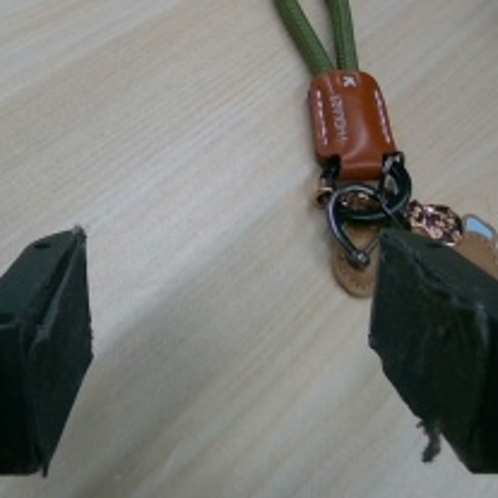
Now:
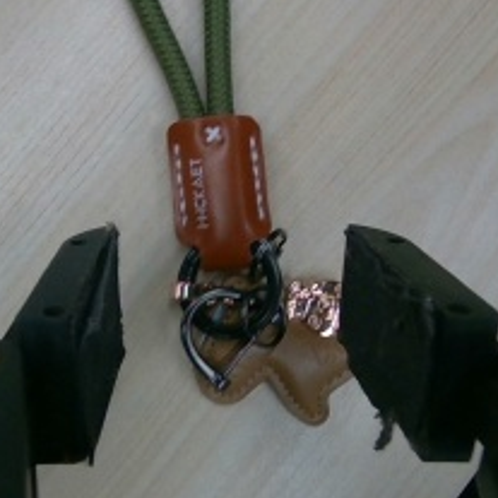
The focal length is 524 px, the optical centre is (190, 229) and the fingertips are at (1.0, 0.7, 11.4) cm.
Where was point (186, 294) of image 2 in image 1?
[330, 188]
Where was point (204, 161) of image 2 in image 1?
[343, 97]
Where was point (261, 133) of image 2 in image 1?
[381, 92]
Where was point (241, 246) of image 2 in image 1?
[375, 154]
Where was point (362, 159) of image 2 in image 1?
[451, 137]
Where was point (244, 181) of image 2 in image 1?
[373, 116]
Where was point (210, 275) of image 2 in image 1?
[345, 182]
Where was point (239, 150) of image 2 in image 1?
[367, 97]
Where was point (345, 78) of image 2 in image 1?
[431, 86]
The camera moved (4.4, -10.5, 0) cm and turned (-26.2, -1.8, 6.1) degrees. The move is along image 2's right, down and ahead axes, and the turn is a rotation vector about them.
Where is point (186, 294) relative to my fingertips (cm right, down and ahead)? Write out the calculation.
In image 1: (330, 188)
Lens distortion: small
With the camera's turn undone = (330, 188) rotated by (26.2, 1.8, -6.1) degrees = (353, -103)
Disparity in y = -103 - 294 = -397 px
Pixels from centre = -103 - 229 = -332 px
Depth = (focal length * move down - pixels from centre * move ahead) / disparity = (524 * (-10.5) - (-332) * 0) / (-397) = (-5502 - 0) / (-397) = -5502 / (-397) = 13.9 cm
Right of the camera = (x - centre x) * depth / focal length = (186 - 190) * 13.9 / 524 = -0.1 cm
Down from the camera = (y - centre y) * depth / focal length = (294 - 229) * 13.9 / 524 = 1.7 cm
Offset = (right, down, depth) - fingertips = (-0.1, 1.7, 13.9) - (1.0, 0.7, 11.4) = (-1.1, 1.0, 2.5) cm
Between the fingers? no
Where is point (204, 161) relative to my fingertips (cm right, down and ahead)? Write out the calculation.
In image 1: (343, 97)
Lens distortion: small
With the camera's turn undone = (343, 97) rotated by (26.2, 1.8, -6.1) degrees = (373, -244)
Disparity in y = -244 - 161 = -405 px
Pixels from centre = -244 - 229 = -473 px
Depth = (focal length * move down - pixels from centre * move ahead) / disparity = (524 * (-10.5) - (-473) * 0) / (-405) = (-5502 - 0) / (-405) = -5502 / (-405) = 13.6 cm
Right of the camera = (x - centre x) * depth / focal length = (204 - 190) * 13.6 / 524 = 0.4 cm
Down from the camera = (y - centre y) * depth / focal length = (161 - 229) * 13.6 / 524 = -1.8 cm
Offset = (right, down, depth) - fingertips = (0.4, -1.8, 13.6) - (1.0, 0.7, 11.4) = (-0.6, -2.5, 2.2) cm
Between the fingers? no
